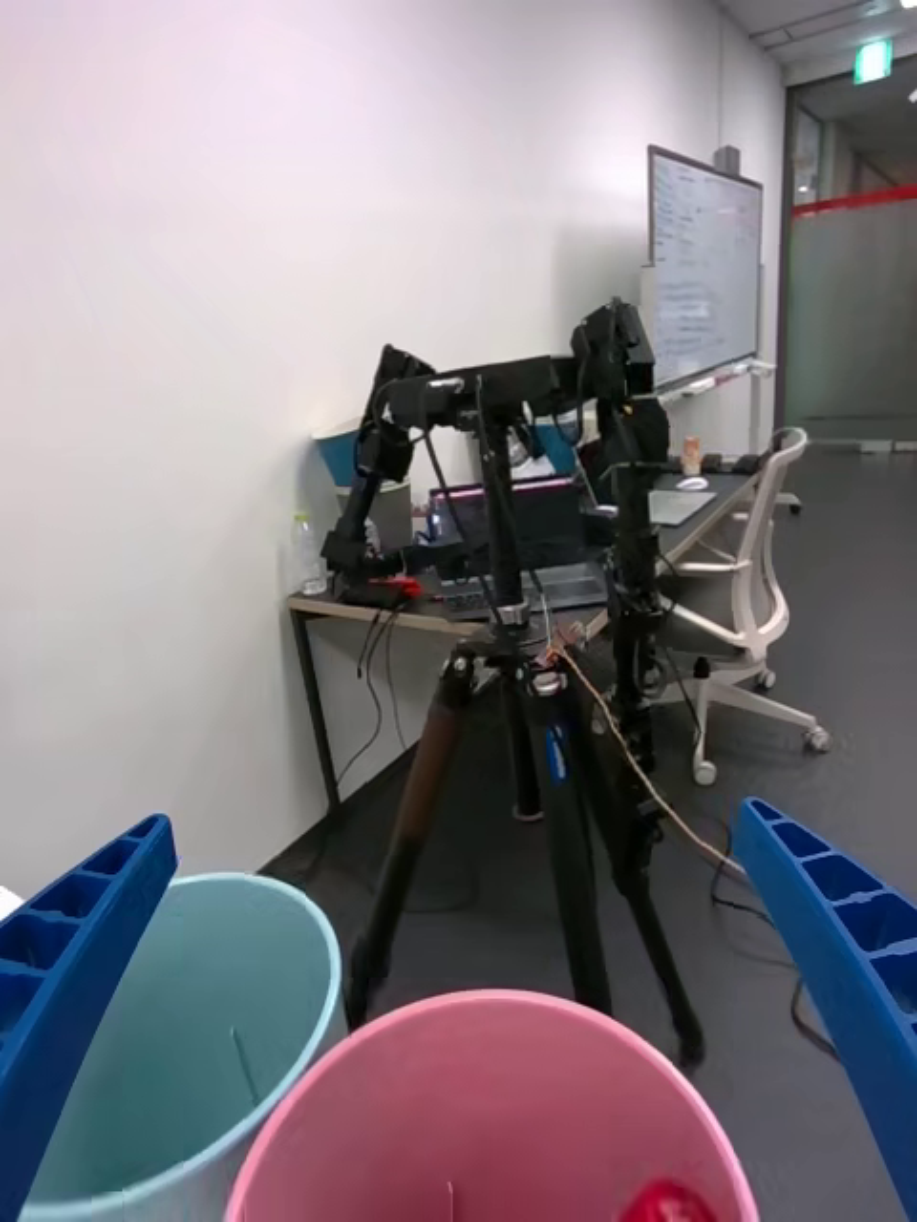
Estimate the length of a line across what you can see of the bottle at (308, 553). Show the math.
Real size ≈ 20.3 cm
Edge pixels: (305, 513), (312, 593)
Apparent size = √((312 − 305)² + (593 − 513)²) = 80 px
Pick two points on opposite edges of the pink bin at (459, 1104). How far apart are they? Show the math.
Real size ≈ 15.0 cm
Edge pixels: (279, 1106), (705, 1106)
Apparent size = 705 − 279 = 426 px
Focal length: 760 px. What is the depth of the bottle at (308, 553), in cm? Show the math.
Distance = focal length × real size / apparent size = 760 × 20.3 / 80 = 192.8 cm
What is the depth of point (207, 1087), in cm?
42.6
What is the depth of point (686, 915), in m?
1.696
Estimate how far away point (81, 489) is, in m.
1.404
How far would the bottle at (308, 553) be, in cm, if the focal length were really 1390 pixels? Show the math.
Distance = focal length × real size / apparent size = 1390 × 20.3 / 80 = 352.7 cm
